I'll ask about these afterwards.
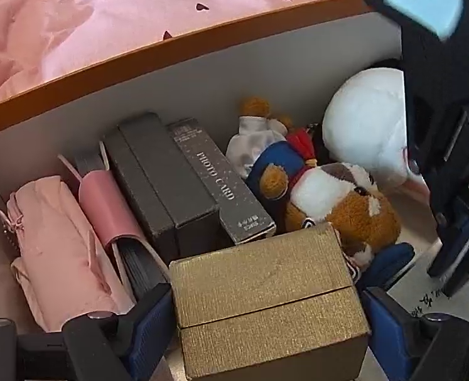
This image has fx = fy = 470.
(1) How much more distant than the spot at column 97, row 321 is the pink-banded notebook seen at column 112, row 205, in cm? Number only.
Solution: 11.1
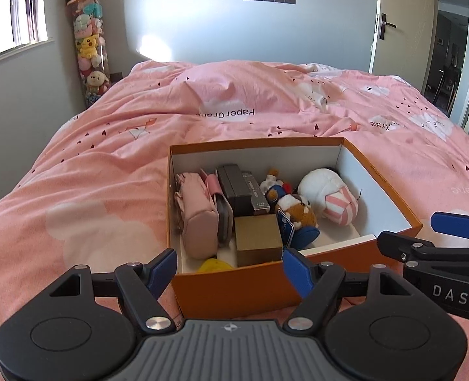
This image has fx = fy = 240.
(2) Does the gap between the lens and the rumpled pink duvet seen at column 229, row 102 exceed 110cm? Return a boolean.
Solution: False
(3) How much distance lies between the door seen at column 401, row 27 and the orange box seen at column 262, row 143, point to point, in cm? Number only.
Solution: 174.9
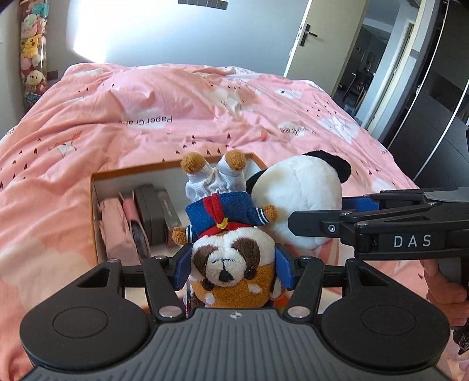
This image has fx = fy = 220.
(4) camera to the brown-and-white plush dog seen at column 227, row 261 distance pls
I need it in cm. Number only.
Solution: 12.0
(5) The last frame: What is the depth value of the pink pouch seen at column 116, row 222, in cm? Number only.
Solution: 24.9
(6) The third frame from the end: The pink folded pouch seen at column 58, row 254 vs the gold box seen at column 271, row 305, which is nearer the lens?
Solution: gold box
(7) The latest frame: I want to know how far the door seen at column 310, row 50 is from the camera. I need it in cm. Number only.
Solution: 170.5
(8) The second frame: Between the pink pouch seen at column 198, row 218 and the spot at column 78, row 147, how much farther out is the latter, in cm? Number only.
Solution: 17.2
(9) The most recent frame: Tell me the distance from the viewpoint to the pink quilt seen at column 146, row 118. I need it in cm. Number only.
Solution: 60.0
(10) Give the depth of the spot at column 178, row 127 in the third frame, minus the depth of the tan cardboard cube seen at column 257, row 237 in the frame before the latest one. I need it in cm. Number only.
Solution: 33.3
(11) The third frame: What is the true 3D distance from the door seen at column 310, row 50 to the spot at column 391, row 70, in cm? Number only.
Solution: 142.1
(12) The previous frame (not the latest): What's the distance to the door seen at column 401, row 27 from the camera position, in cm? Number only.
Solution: 110.0
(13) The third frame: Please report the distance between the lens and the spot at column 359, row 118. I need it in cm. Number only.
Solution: 274.8
